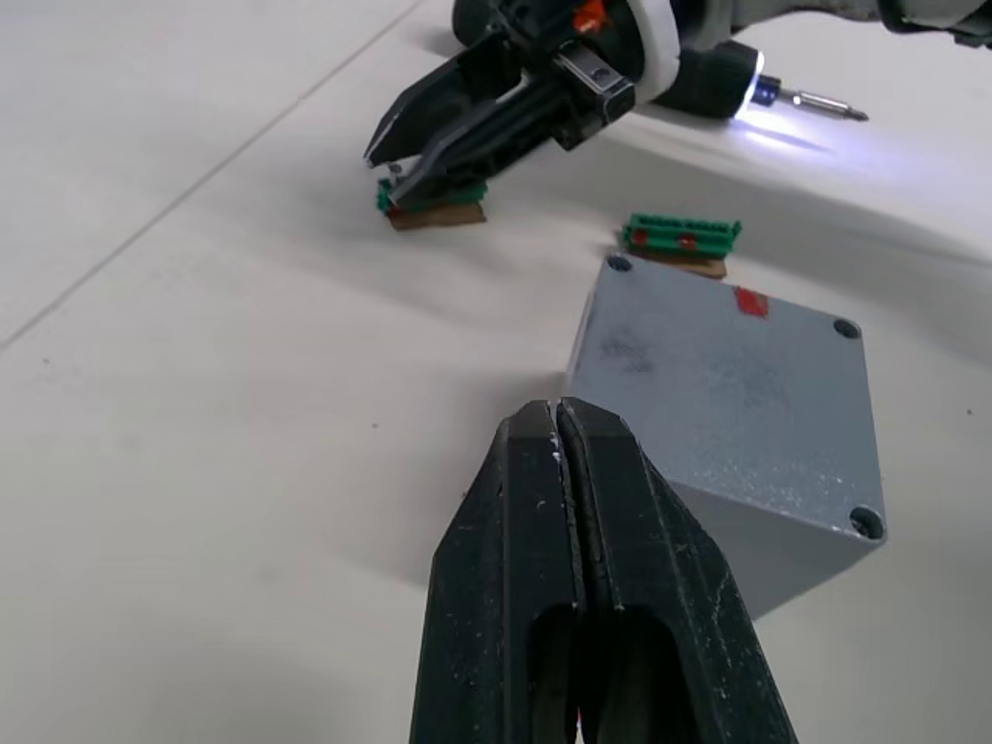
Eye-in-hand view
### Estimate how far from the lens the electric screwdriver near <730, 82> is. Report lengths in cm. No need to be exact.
30 centimeters

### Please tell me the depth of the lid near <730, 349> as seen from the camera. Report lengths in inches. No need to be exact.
6 inches

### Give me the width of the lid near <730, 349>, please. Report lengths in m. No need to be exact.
0.07 meters

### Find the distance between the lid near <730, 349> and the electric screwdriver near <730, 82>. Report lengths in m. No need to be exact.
0.22 meters

